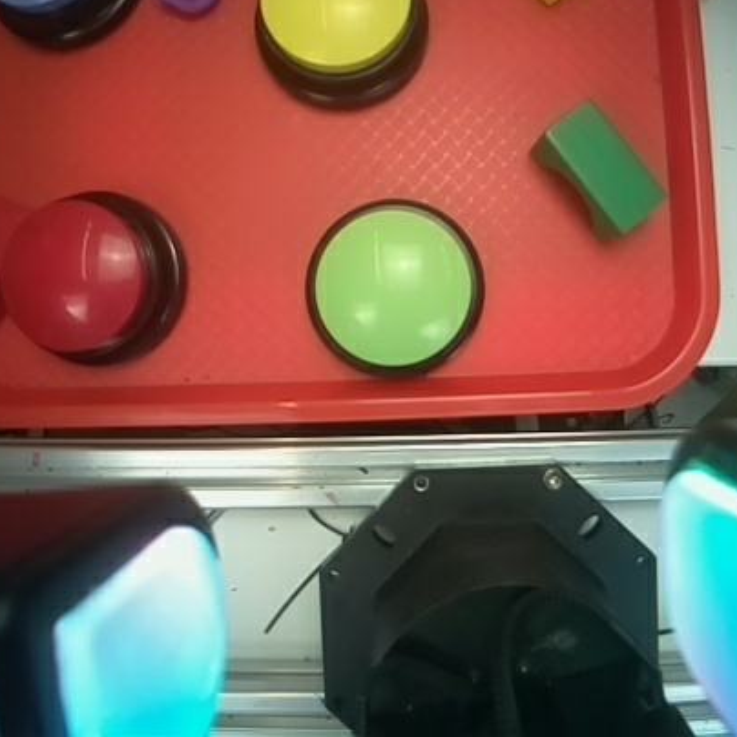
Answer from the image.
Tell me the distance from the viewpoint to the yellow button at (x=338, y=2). 29 centimetres
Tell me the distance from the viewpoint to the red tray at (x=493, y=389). 31 centimetres
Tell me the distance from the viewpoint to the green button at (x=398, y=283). 28 centimetres
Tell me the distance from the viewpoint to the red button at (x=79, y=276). 28 centimetres
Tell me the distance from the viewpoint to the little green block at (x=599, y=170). 30 centimetres
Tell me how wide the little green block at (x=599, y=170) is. 4 centimetres
